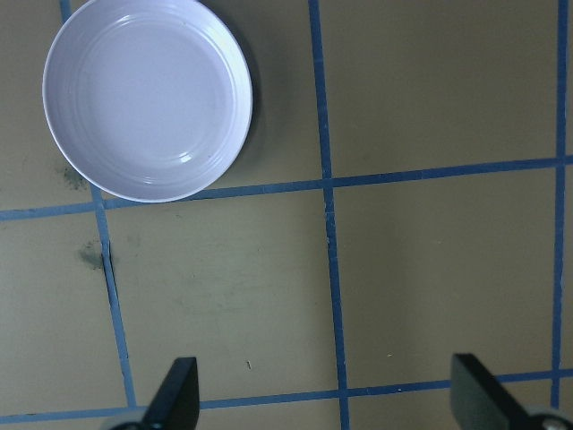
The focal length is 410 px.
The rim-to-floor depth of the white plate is 0.022 m.
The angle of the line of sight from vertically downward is 10°.
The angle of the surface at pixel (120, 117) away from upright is 88°.
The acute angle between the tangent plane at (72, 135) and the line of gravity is 52°.
